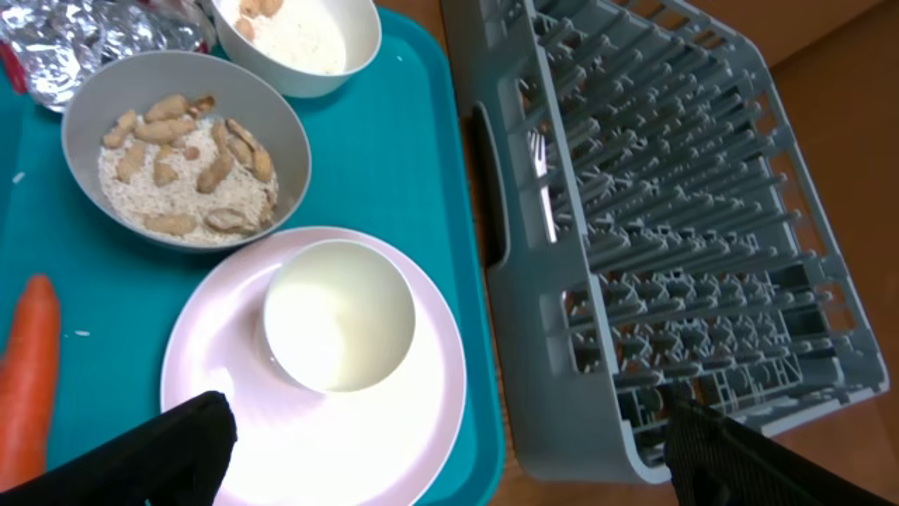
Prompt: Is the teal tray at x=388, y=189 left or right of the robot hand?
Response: Left

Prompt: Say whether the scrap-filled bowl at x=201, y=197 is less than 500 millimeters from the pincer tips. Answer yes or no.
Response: Yes

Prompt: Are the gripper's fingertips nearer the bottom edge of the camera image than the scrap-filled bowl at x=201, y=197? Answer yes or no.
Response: Yes

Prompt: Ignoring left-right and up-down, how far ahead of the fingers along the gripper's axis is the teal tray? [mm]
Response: 278 millimeters

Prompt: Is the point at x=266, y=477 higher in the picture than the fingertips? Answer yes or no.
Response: No

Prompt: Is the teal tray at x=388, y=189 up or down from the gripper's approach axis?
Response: Down

